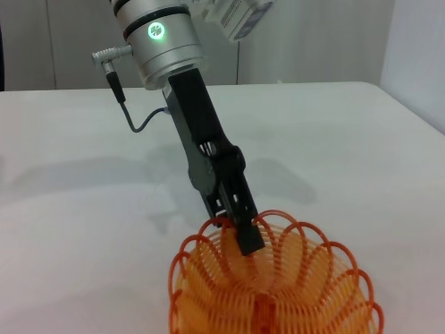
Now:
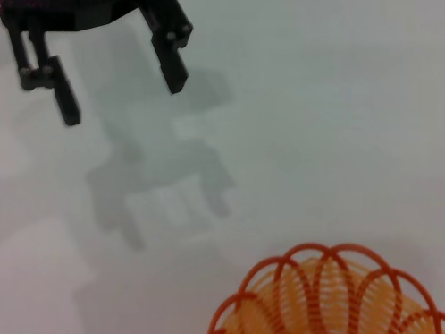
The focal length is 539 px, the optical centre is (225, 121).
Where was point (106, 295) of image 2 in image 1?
[98, 278]
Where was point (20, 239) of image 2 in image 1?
[29, 250]
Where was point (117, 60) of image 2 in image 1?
[92, 142]
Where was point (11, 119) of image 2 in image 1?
[13, 181]
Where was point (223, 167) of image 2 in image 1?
[180, 201]
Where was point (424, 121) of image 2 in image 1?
[328, 168]
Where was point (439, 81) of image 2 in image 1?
[338, 144]
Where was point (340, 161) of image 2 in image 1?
[268, 193]
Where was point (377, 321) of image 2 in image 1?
[292, 260]
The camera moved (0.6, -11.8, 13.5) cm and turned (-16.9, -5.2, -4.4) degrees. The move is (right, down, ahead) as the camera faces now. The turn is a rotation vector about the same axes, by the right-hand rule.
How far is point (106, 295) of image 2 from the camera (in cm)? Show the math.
Match in image 1: (98, 278)
Lens distortion: small
With the camera's turn undone = (98, 278) rotated by (16.9, 5.2, 4.4) degrees = (148, 106)
Disparity in y = 106 - 295 = -189 px
Pixels from centre = 106 - 121 = -15 px
Depth = (focal length * move down - pixels from centre * move ahead) / disparity = (539 * (-11.8) - (-15) * 13.5) / (-189) = (-6360.2 - (-202.5)) / (-189) = -6157.7 / (-189) = 32.6 cm
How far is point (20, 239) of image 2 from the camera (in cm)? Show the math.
Match in image 1: (29, 250)
Lens distortion: small
With the camera's turn undone = (29, 250) rotated by (16.9, 5.2, 4.4) degrees = (84, 75)
Disparity in y = 75 - 239 = -164 px
Pixels from centre = 75 - 121 = -46 px
Depth = (focal length * move down - pixels from centre * move ahead) / disparity = (539 * (-11.8) - (-46) * 13.5) / (-164) = (-6360.2 - (-621)) / (-164) = -5739.2 / (-164) = 35.0 cm
